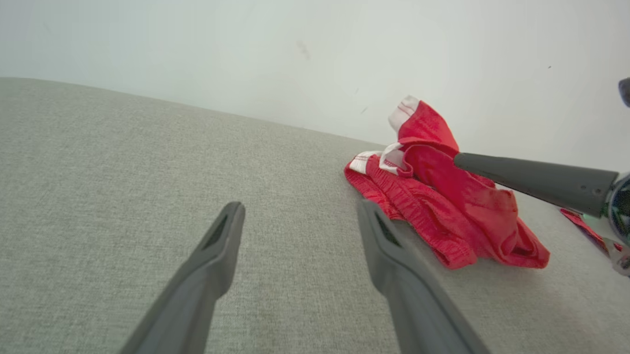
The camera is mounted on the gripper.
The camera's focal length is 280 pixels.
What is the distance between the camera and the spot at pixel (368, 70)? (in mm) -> 570 mm
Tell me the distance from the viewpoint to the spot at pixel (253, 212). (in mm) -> 222 mm
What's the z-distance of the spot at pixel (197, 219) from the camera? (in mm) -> 201 mm
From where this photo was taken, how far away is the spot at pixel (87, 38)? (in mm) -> 433 mm
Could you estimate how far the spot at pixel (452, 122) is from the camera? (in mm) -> 684 mm
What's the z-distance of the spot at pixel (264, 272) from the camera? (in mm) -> 184 mm
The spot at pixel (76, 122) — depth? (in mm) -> 253 mm
